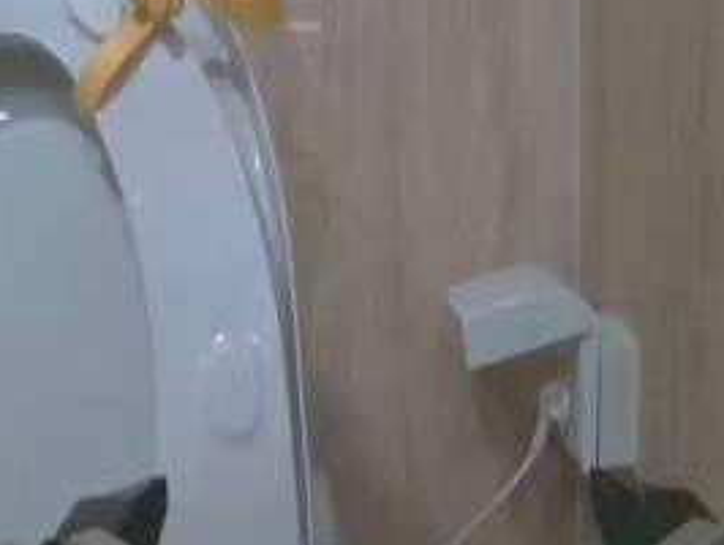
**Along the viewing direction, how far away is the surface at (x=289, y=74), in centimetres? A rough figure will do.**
89 cm.

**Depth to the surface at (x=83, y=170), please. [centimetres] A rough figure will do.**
60 cm.

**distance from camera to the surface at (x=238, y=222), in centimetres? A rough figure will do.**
55 cm.

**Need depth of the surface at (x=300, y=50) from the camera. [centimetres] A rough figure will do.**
88 cm.

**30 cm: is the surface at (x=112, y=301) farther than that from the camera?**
Yes.

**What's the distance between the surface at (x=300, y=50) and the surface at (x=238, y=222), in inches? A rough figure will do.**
14 in.

